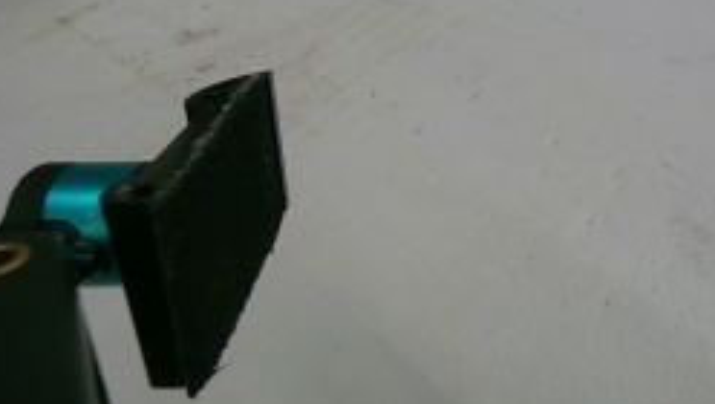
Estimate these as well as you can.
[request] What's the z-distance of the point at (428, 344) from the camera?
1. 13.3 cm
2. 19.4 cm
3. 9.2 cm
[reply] 2
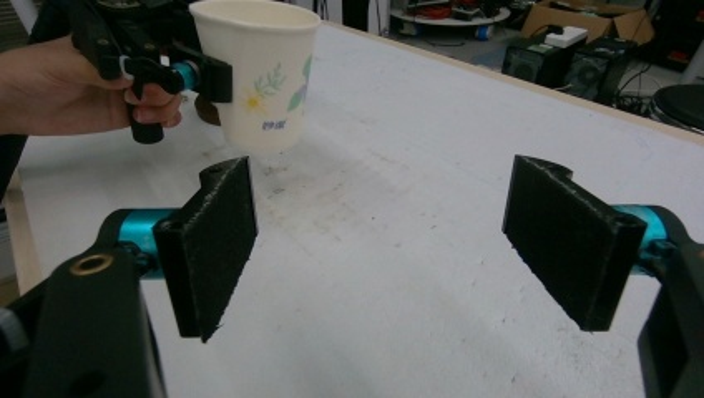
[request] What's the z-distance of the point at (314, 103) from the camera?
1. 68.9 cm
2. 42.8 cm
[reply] 2
